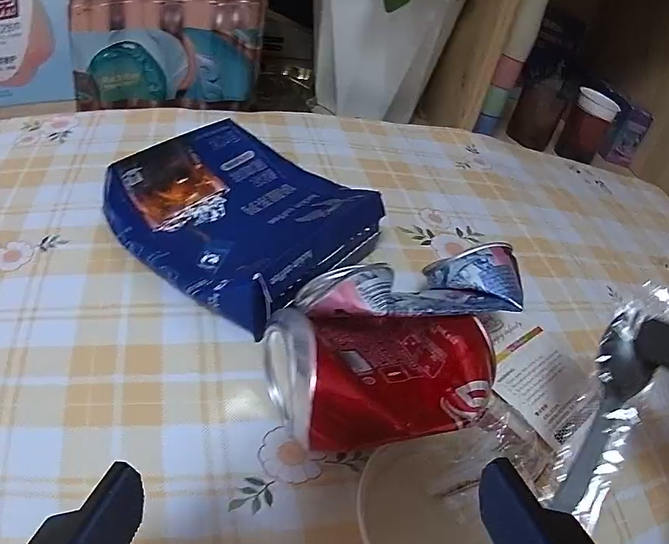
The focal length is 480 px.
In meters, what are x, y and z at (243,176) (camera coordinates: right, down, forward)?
(-0.064, -0.069, 0.333)

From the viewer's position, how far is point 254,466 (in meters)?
0.200

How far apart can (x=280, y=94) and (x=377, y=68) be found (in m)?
0.139

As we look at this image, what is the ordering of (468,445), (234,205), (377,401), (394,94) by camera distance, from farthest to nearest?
1. (394,94)
2. (234,205)
3. (468,445)
4. (377,401)

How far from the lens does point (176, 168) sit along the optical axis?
0.309 metres

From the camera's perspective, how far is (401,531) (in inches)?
7.39

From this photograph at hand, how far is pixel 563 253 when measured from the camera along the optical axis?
397 millimetres

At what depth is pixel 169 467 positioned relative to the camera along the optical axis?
190mm

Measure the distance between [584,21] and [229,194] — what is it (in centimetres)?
85.0

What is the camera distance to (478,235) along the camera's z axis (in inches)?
15.03

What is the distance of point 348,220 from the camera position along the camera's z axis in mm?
284

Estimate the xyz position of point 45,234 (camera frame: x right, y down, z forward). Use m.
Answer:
(-0.192, -0.030, 0.280)

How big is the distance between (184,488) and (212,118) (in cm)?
35.8

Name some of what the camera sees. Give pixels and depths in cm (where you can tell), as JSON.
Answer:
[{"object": "cup", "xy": [420, 540], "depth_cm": 18.6}, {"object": "clear-wrapped fork", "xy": [596, 430]}, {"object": "red can", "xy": [381, 379], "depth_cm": 18.1}]

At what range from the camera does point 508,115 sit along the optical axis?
2.196 ft

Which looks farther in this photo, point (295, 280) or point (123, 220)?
point (123, 220)

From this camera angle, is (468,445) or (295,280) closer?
(468,445)

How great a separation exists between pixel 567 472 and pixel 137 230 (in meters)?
0.262
